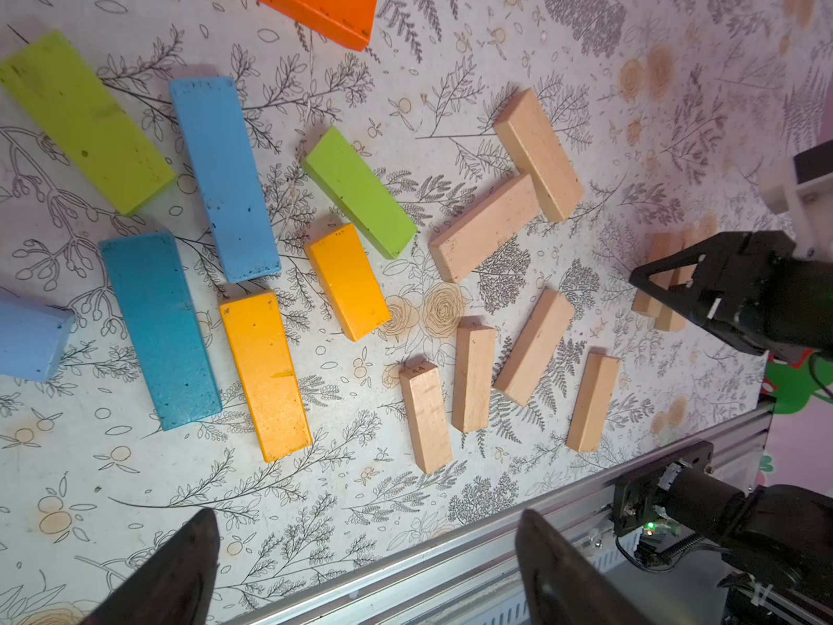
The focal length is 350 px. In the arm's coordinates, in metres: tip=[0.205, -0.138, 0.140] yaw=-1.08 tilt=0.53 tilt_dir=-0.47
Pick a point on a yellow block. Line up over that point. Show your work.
Yellow block: at (253, 322)
Going straight down, the gripper lands at: (282, 386)
Offset right in the image ~ -0.014 m
Offset up in the image ~ 0.036 m
Image right, in the arm's axes = (cos(yaw), sin(yaw)) = (cos(-1.08), sin(-1.08)) = (0.471, -0.882)
Image up, in the arm's axes = (-sin(yaw), cos(yaw)) = (0.882, 0.471)
Move = offset right * image right + offset up * image up = -0.014 * (0.471, -0.882) + 0.036 * (0.882, 0.471) = (0.025, 0.029) m
New position = tip + move = (0.205, -0.138) + (0.025, 0.029) = (0.230, -0.109) m
Distance to move = sqrt(0.025**2 + 0.029**2) = 0.038 m
Lined up before moving (within 0.02 m)? 0.038 >= 0.02, so no
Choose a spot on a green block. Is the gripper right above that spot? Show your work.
Green block: at (45, 74)
Going straight down, the gripper lands at: (282, 386)
Offset right in the image ~ -0.085 m
Offset up in the image ~ 0.133 m
Image right, in the arm's axes = (cos(yaw), sin(yaw)) = (cos(-1.08), sin(-1.08)) = (0.471, -0.882)
Image up, in the arm's axes = (-sin(yaw), cos(yaw)) = (0.882, 0.471)
Move = offset right * image right + offset up * image up = -0.085 * (0.471, -0.882) + 0.133 * (0.882, 0.471) = (0.077, 0.138) m
New position = tip + move = (0.205, -0.138) + (0.077, 0.138) = (0.282, 0.000) m
Distance to move = sqrt(0.077**2 + 0.138**2) = 0.158 m
Lined up (within 0.02 m)? 0.158 >= 0.02, so no
